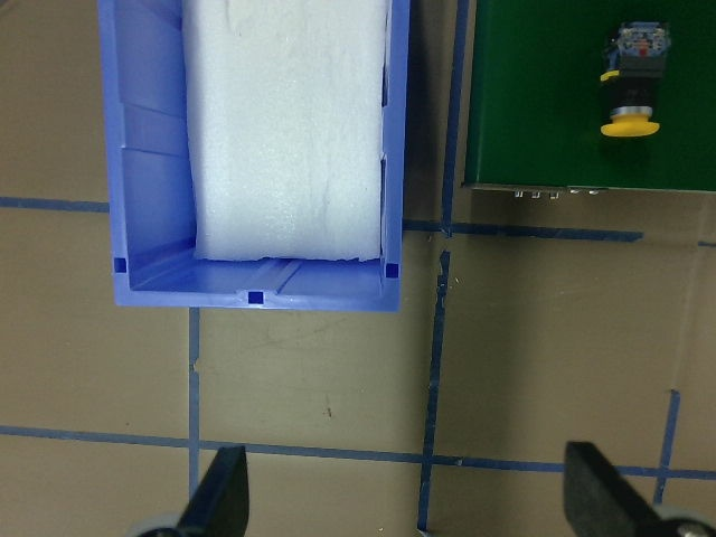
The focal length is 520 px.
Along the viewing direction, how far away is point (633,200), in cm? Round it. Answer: Approximately 48 centimetres
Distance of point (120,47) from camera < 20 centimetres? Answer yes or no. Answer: No
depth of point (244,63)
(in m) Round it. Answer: Approximately 0.44 metres
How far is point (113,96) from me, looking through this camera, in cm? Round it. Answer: Approximately 34 centimetres
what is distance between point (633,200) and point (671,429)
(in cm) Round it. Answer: Approximately 23 centimetres
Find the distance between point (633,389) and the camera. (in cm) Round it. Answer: Approximately 51 centimetres
